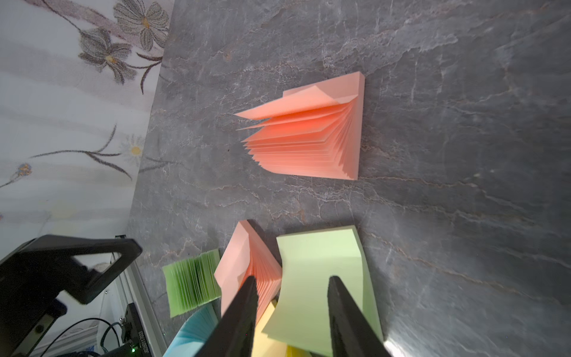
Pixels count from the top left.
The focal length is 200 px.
I'd like to know which is nearer the camera: the point at [100, 149] or the point at [76, 292]. Reply in plain English.
Answer:
The nearer one is the point at [76, 292].
I'd like to know which is nearer the camera: the point at [279, 196] or the point at [153, 106]. Reply in plain English.
Answer:
The nearer one is the point at [279, 196].
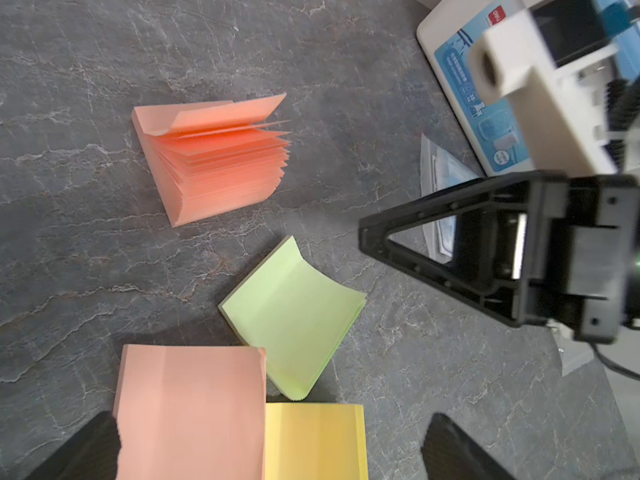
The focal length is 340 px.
I'd like to know which is nearer the camera: the point at [367, 178] or the point at [526, 274]. Reply in plain English.
Answer:
The nearer one is the point at [526, 274].
I'd like to know which is nearer the camera: the point at [633, 442] or the point at [160, 422]. Reply in plain English.
Answer:
The nearer one is the point at [160, 422].
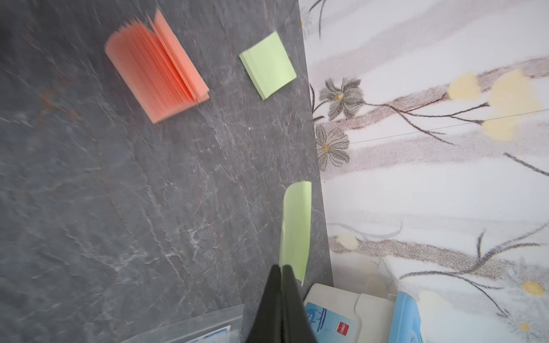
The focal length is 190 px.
I'd like to know which is nearer the camera: the point at [324, 160] or the point at [155, 158]. Reply in plain English.
Answer:
The nearer one is the point at [155, 158].
I'd like to know which is nearer the camera: the point at [220, 279] or the point at [475, 316]. Reply in plain English.
Answer:
The nearer one is the point at [220, 279].
